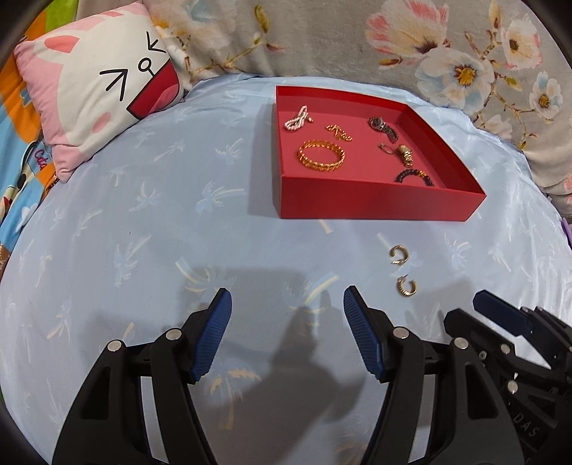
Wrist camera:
> quick q: the surface at (338, 173) under 51 cm from the cam? Answer in JSON.
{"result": true}
> Distance of the surface at (104, 266) relative to the surface at (200, 232), in cm? A rough figure will do. Answer in JSON.
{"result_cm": 10}
> camera to the surface at (235, 373) distance pls
[cm] A rough figure will do. Answer in JSON.
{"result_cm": 12}
> Say the depth of the surface at (148, 154). [cm] A rough figure will do. Answer in JSON.
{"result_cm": 25}
> Which is closest to the camera between the surface at (299, 319) and the surface at (200, 232)? Answer in JSON.
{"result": "surface at (299, 319)"}
> Distance between the surface at (299, 319) and the surface at (148, 154) please
[cm] A rough figure will do. Answer in JSON.
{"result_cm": 29}
> In this picture, how far from the camera is the surface at (402, 239), in cm? A rough figure will do. Answer in JSON.
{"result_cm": 19}
